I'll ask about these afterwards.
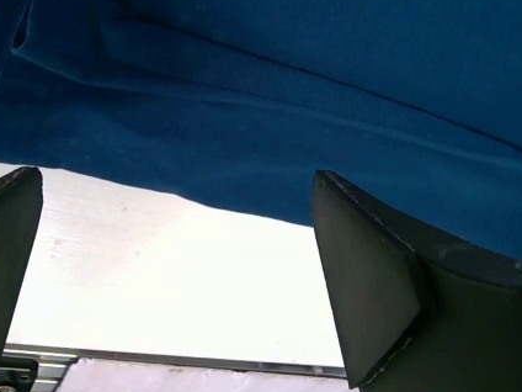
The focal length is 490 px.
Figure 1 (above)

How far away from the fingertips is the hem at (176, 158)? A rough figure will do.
Something like 13 cm.
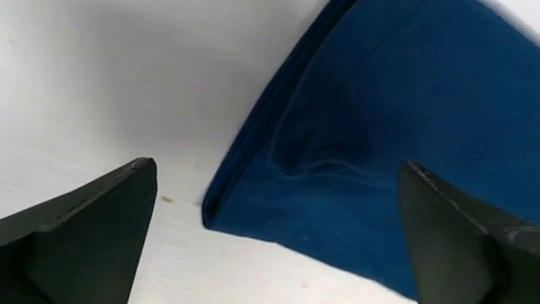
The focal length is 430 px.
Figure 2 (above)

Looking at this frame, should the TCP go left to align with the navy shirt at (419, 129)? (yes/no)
No.
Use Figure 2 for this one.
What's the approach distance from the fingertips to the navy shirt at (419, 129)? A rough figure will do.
Something like 5 cm.
